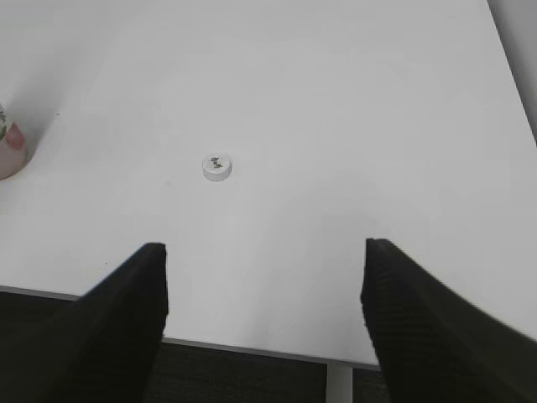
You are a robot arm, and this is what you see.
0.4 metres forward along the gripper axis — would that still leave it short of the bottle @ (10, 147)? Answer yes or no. no
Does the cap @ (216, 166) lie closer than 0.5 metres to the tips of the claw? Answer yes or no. yes
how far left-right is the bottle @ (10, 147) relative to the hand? left by 0.248 metres
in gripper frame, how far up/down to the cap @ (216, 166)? down by 0.086 metres
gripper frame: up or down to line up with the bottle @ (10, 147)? down
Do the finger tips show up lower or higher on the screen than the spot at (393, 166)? lower
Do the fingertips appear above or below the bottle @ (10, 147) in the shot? below
